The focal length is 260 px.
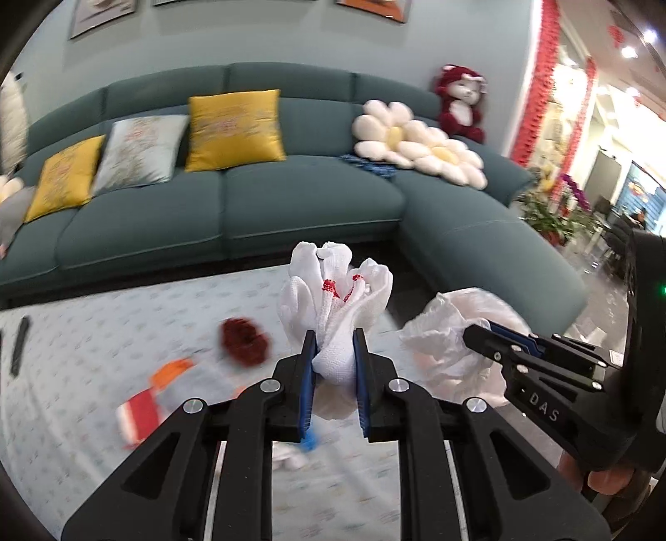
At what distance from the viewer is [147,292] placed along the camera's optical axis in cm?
39.7

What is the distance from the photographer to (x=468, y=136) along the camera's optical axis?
149.2 cm

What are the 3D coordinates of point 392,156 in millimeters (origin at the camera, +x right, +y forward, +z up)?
(316, 1248, 611)

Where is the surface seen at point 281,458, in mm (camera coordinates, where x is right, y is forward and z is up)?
(-61, 234, -218)

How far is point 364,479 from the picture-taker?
23.6cm

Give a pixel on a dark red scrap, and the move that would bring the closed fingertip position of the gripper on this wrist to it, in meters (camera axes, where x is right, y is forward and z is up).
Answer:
[243, 341], offset (-0.129, 0.212, -0.067)

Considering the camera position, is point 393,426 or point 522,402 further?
point 522,402

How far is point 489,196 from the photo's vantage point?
3.859 feet

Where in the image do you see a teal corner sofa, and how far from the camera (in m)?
(233, 207), 0.780 m

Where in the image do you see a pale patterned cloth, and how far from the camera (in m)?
(124, 316), 0.345 m

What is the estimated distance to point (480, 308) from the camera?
1.537 feet

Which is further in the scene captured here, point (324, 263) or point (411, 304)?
point (411, 304)

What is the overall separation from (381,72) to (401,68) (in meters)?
0.17

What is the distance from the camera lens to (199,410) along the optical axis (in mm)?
62

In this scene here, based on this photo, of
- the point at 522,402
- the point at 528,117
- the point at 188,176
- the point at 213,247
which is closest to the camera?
the point at 522,402

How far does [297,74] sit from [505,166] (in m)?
1.33

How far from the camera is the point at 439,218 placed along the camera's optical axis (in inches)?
34.67

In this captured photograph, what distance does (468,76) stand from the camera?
121.5 cm

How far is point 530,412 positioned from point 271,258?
97.4 centimetres

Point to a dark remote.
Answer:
(20, 345)

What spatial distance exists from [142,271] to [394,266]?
1113 mm
